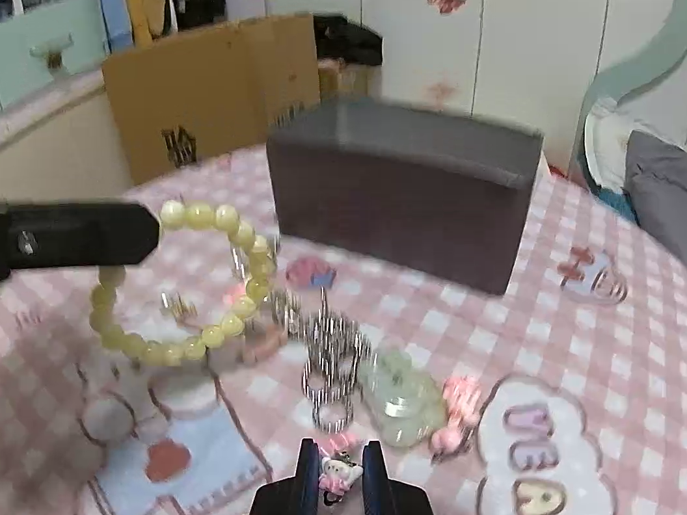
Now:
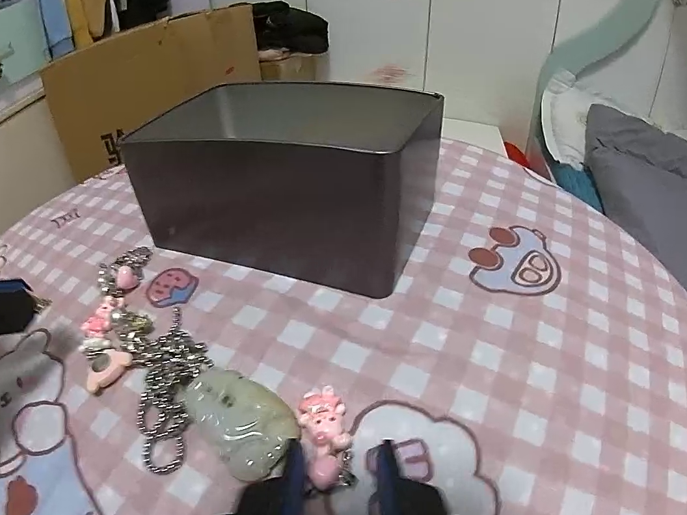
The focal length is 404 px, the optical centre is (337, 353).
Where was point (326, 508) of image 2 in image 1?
[478, 457]
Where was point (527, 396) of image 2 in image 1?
[612, 380]
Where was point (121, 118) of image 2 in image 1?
[183, 115]
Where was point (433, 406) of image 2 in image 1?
[547, 382]
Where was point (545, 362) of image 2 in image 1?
[622, 356]
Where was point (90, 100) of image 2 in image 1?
[152, 96]
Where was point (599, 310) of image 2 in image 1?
[657, 320]
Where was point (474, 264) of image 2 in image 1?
[563, 275]
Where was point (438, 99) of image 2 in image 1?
[537, 139]
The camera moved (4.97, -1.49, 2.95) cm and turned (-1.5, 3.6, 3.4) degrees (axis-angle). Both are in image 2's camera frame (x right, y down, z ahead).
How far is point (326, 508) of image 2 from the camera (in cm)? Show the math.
In image 1: (478, 457)
Lens distortion: too large to triangulate
Depth by eye ≈ 11.7 cm
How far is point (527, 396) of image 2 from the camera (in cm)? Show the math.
In image 1: (612, 380)
Lens distortion: too large to triangulate
Depth by eye ≈ 13.8 cm
